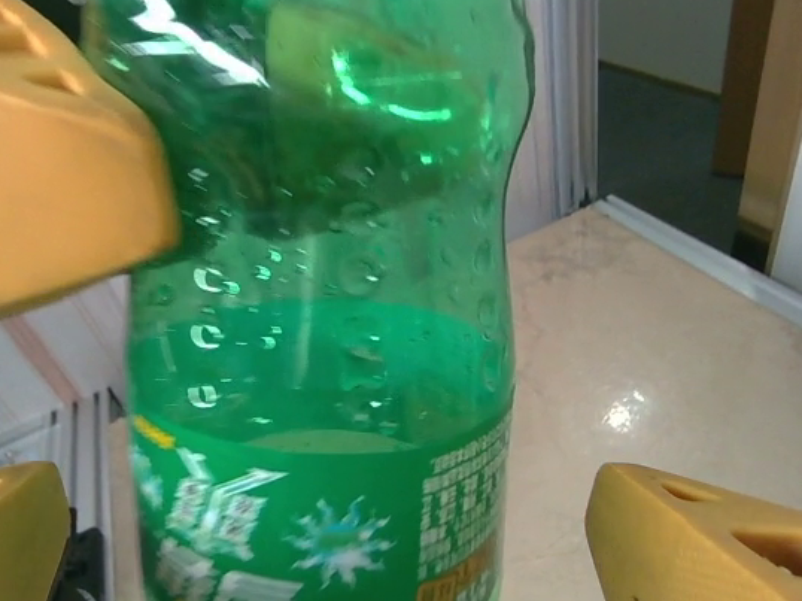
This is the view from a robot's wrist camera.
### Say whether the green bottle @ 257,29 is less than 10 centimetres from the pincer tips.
yes

